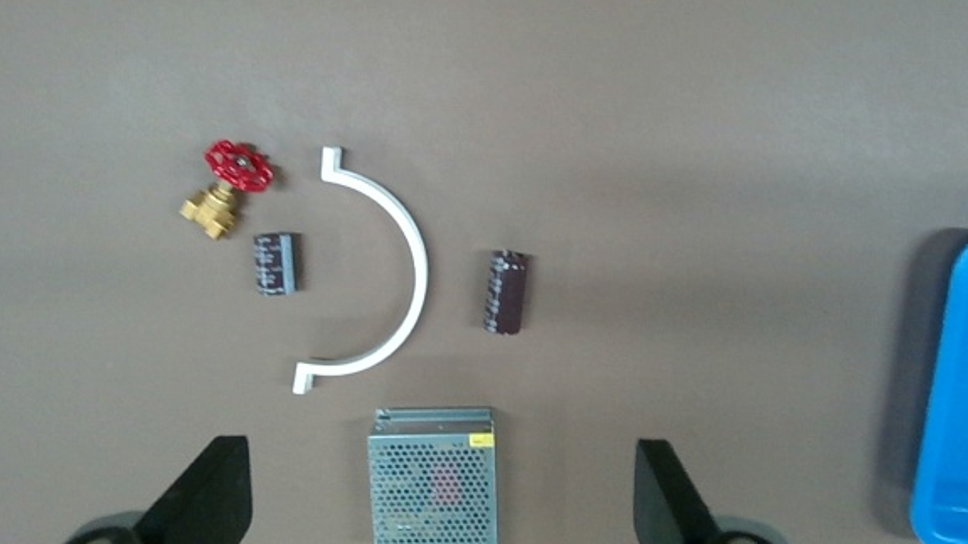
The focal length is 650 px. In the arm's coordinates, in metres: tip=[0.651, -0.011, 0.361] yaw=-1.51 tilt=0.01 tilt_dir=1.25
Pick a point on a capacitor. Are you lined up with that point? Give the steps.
Capacitor: at (505, 292)
Where the gripper would land: (477, 267)
Offset right in the picture: about 0.022 m
Offset up in the picture: about -0.016 m
Picture right, in the arm's axes = (cos(yaw), sin(yaw)) = (cos(-1.51), sin(-1.51)) = (0.061, -0.998)
Picture up, in the arm's axes = (-sin(yaw), cos(yaw)) = (0.998, 0.061)
Move = offset right * picture right + offset up * picture up = 0.022 * (0.061, -0.998) + (-0.016) * (0.998, 0.061) = (-0.015, -0.023) m
New position = tip + move = (0.651, -0.011) + (-0.015, -0.023) = (0.636, -0.034) m
Length of the move = sqrt((-0.015)^2 + (-0.023)^2) = 0.027 m
Lined up (within 0.02 m)? 0.027 >= 0.02, so no
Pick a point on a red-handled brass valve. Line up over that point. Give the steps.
Red-handled brass valve: at (244, 170)
Where the gripper would land: (477, 267)
Offset right in the picture: about -0.170 m
Offset up in the picture: about 0.081 m
Picture right, in the arm's axes = (cos(yaw), sin(yaw)) = (cos(-1.51), sin(-1.51)) = (0.061, -0.998)
Picture up, in the arm's axes = (-sin(yaw), cos(yaw)) = (0.998, 0.061)
Move = offset right * picture right + offset up * picture up = -0.170 * (0.061, -0.998) + 0.081 * (0.998, 0.061) = (0.070, 0.175) m
New position = tip + move = (0.651, -0.011) + (0.070, 0.175) = (0.721, 0.164) m
Length of the move = sqrt(0.070^2 + 0.175^2) = 0.188 m
Already lined up (within 0.02 m)? 0.188 >= 0.02, so no
